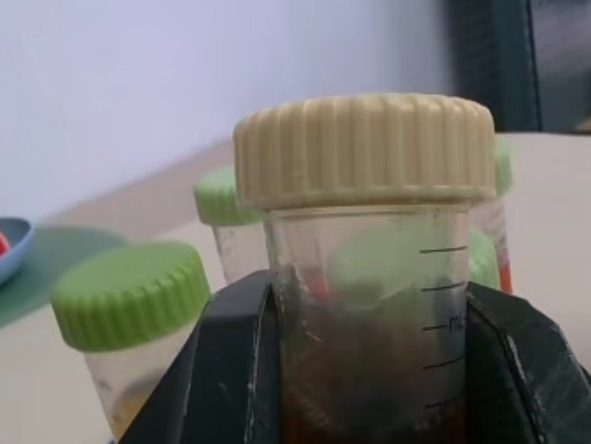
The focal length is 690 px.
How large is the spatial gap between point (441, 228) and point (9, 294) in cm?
45.8

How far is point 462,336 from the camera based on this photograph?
0.083m

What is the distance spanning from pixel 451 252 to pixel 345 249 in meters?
0.013

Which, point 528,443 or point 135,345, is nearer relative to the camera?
point 528,443

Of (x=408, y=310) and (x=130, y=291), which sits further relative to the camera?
(x=130, y=291)

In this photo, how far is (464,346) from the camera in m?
0.084

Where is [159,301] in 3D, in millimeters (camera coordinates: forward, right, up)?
(143, -28, -17)

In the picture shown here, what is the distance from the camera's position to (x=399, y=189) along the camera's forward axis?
75mm

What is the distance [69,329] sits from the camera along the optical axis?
0.480 ft

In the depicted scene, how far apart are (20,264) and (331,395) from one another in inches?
17.99

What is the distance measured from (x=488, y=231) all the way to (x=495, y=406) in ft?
0.336

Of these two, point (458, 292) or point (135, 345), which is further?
point (135, 345)

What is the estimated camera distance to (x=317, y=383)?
0.264 ft

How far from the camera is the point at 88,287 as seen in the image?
148 millimetres

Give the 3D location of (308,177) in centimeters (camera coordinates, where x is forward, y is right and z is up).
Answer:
(7.7, 0.1, 0.5)

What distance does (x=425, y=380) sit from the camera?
0.258 ft

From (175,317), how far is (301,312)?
7.0cm

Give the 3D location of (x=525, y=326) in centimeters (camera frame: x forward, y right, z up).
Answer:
(7.9, 2.6, -1.2)

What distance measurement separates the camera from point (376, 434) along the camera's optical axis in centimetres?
7.8

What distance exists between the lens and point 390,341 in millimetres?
78

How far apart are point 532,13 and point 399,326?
3.749ft
